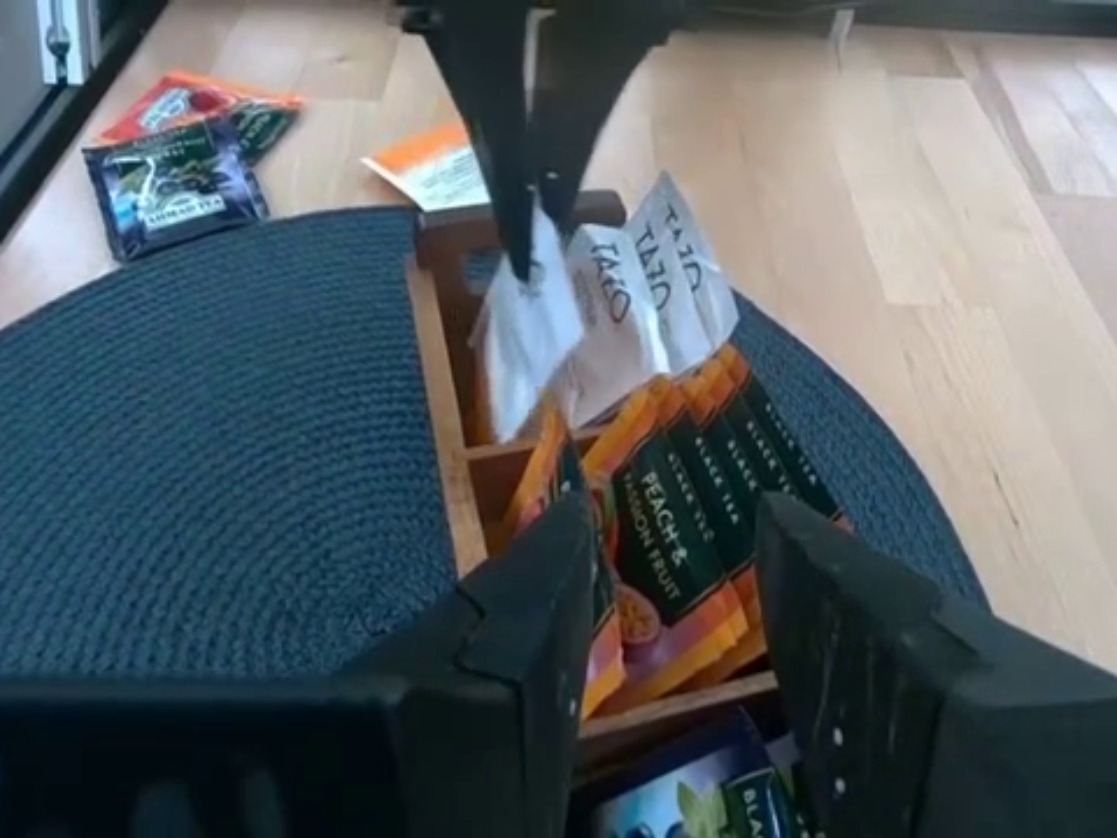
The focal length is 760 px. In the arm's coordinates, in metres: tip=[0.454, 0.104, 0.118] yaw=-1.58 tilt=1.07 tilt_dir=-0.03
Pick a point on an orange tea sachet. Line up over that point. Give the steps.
Orange tea sachet: pixel (682, 620)
Going straight down, the gripper lands at: (638, 729)
Offset right in the picture ≈ 0.010 m
Offset up in the picture ≈ 0.022 m
Picture right, in the arm's axes = (cos(yaw), sin(yaw)) = (cos(-1.58), sin(-1.58)) = (-0.009, -1.000)
Picture up, in the arm's axes = (-sin(yaw), cos(yaw)) = (1.000, -0.009)
Move = offset right · picture right + offset up · picture up = 0.010 · (-0.009, -1.000) + 0.022 · (1.000, -0.009) = (0.022, -0.010) m
New position = tip + move = (0.454, 0.104) + (0.022, -0.010) = (0.476, 0.094) m
Distance to move = √(0.022² + (-0.010)²) = 0.024 m
Lined up already (within 0.02 m)? 0.024 ≥ 0.02, so no
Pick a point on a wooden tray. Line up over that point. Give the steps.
Wooden tray: pixel (454, 231)
Going straight down, the gripper lands at: (638, 729)
Offset right in the picture ≈ -0.057 m
Offset up in the picture ≈ 0.147 m
Picture right, in the arm's axes = (cos(yaw), sin(yaw)) = (cos(-1.58), sin(-1.58)) = (-0.009, -1.000)
Picture up, in the arm's axes = (-sin(yaw), cos(yaw)) = (1.000, -0.009)
Move = offset right · picture right + offset up · picture up = -0.057 · (-0.009, -1.000) + 0.147 · (1.000, -0.009) = (0.148, 0.056) m
New position = tip + move = (0.454, 0.104) + (0.148, 0.056) = (0.602, 0.160) m
Distance to move = √(0.148² + 0.056²) = 0.158 m
Lined up already (within 0.02 m)? 0.158 ≥ 0.02, so no
